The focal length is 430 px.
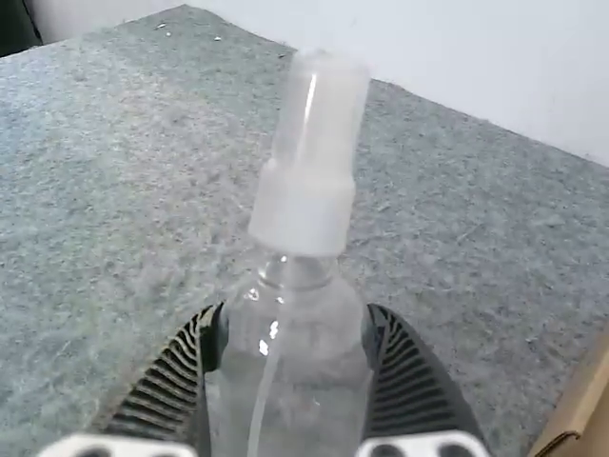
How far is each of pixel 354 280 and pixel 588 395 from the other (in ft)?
0.481

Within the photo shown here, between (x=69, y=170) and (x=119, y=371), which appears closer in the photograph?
(x=119, y=371)

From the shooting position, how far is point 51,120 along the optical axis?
42.3 centimetres

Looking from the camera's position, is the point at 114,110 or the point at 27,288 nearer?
the point at 27,288

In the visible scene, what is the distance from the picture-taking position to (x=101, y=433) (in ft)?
0.245

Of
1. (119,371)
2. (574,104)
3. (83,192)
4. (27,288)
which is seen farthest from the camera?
(574,104)

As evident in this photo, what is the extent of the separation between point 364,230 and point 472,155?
159 mm

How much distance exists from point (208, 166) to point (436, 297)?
22.2cm

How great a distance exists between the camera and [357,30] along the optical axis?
21.05 inches

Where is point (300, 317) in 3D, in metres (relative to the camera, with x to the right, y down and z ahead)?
(-0.004, 0.025, 0.120)

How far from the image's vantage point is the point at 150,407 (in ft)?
0.276

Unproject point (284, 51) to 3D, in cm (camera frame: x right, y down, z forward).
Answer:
(-3.8, -23.4, 56.7)

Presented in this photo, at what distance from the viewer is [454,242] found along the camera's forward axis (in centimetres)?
33.0

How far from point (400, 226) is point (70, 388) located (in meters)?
0.242

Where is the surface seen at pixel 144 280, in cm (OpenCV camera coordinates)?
(-11.2, 3.4, 28.6)

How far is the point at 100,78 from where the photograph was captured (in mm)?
489

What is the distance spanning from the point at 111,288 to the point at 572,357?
11.58 inches

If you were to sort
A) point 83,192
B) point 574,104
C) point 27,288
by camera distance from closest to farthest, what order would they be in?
point 27,288, point 83,192, point 574,104

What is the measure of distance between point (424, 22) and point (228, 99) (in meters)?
0.231

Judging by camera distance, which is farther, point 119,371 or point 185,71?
point 185,71

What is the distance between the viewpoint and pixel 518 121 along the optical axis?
0.457 m

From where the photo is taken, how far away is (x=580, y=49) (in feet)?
1.279

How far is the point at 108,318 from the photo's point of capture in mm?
263
